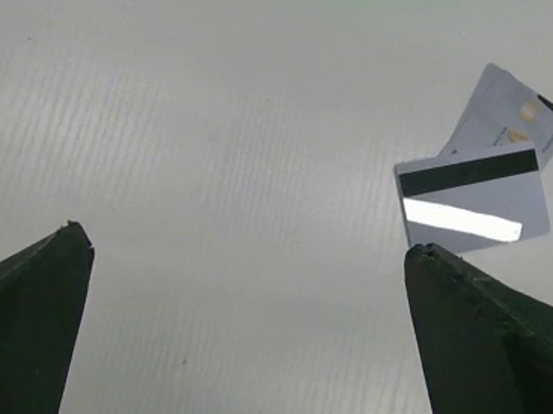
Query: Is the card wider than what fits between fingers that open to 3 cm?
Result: Yes.
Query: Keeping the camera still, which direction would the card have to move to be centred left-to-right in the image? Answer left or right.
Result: Left.
